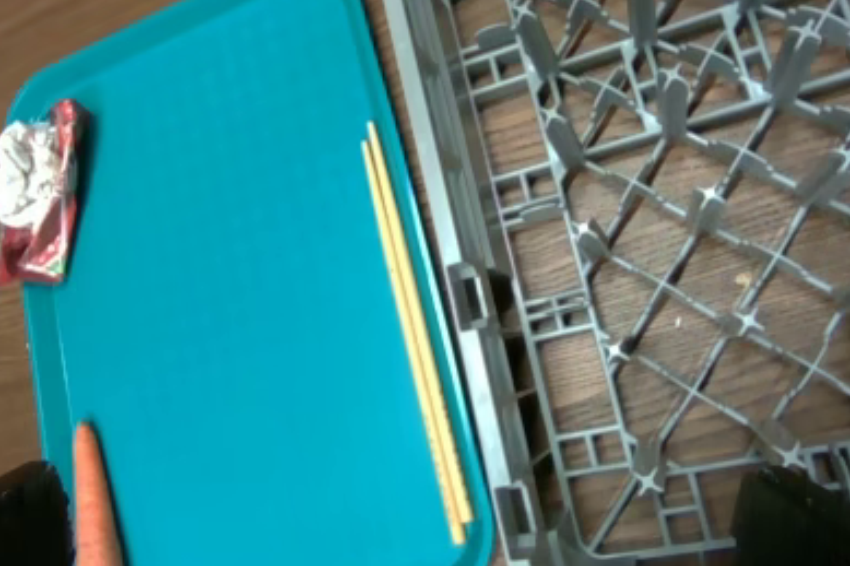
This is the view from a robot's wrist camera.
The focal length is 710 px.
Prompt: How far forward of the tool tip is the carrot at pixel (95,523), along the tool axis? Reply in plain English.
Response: The axial distance from the jaws to the carrot at pixel (95,523) is 27 cm.

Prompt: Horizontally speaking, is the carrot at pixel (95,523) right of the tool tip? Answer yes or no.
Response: no

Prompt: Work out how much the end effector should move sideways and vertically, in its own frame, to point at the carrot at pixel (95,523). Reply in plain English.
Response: In the tool frame, pointing the fingers straight at the carrot at pixel (95,523) calls for a shift of 20 cm left and 29 cm down.

